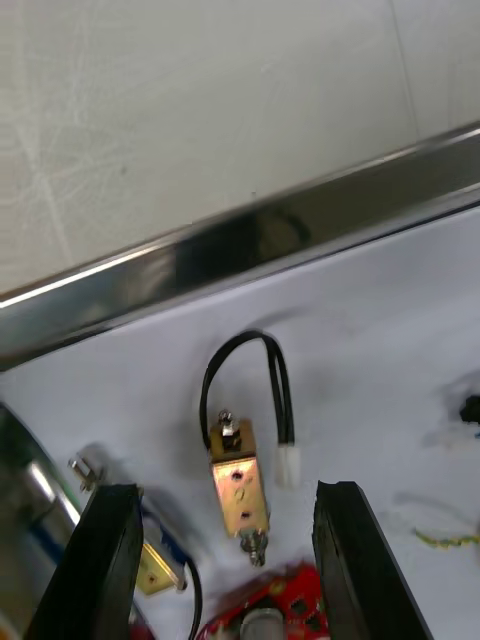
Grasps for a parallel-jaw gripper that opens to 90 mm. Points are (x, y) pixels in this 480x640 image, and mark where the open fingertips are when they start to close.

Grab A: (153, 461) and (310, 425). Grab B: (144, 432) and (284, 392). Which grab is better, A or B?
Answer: A

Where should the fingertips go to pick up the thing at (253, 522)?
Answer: [[190, 509], [299, 488]]

